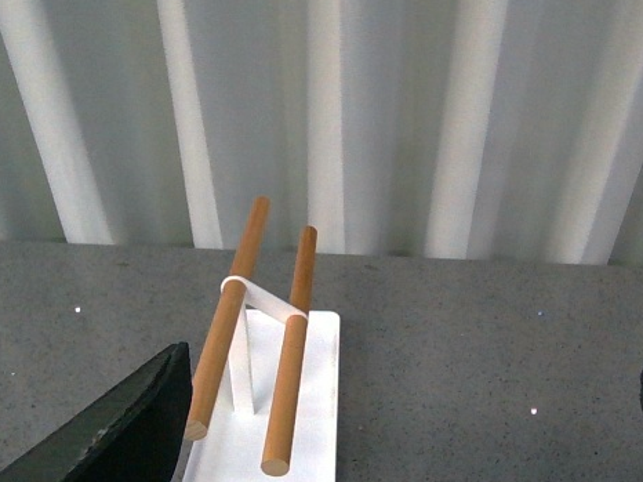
Along the camera's viewing axis, the spot at pixel [578, 359] is 52 centimeters out.
Along the camera's viewing axis, the desktop seen at [500, 369] is 51 centimeters out.
Along the camera's viewing axis, the spot at pixel [454, 308] is 59 centimeters out.
Along the camera's viewing axis, the spot at pixel [329, 283] is 63 centimeters out.
Along the camera's viewing axis, the spot at pixel [411, 75] is 59 centimeters out.
